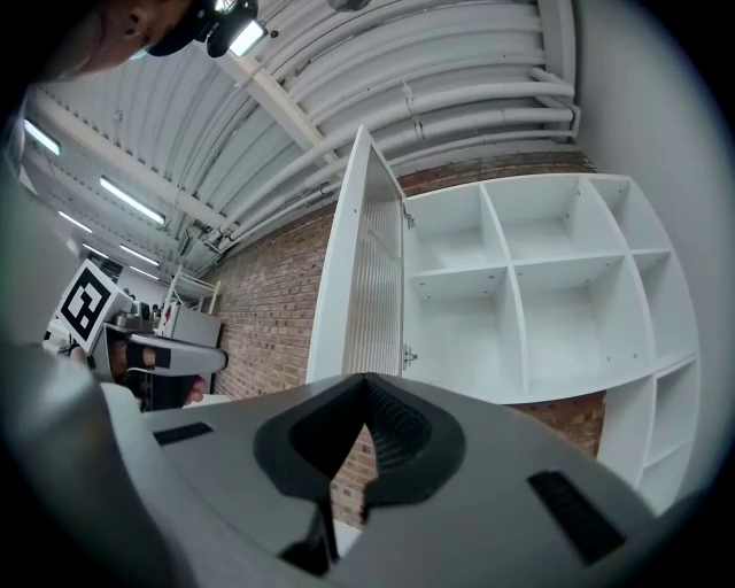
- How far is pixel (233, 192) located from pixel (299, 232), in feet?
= 4.1
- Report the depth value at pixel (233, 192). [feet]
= 5.4
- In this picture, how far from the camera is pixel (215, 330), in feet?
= 5.0
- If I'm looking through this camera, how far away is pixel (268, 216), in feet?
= 5.1
